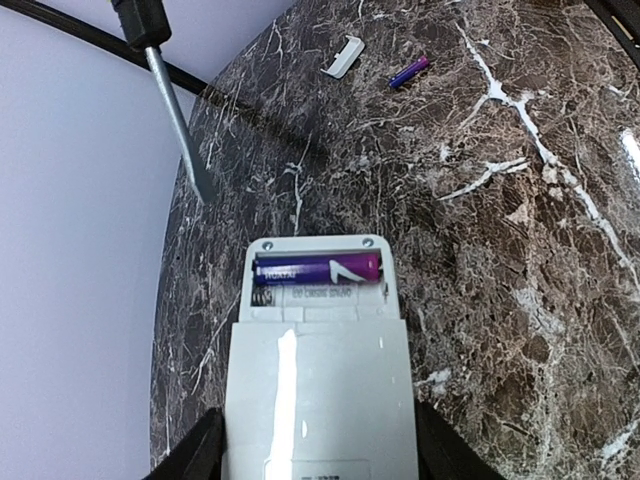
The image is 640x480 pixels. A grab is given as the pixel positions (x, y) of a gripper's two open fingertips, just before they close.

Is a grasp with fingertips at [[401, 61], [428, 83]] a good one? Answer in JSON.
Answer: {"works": true}

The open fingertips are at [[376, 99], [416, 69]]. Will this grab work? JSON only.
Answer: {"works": false, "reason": "finger_hits_object"}

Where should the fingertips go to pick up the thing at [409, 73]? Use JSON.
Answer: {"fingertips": [[403, 64], [418, 85]]}

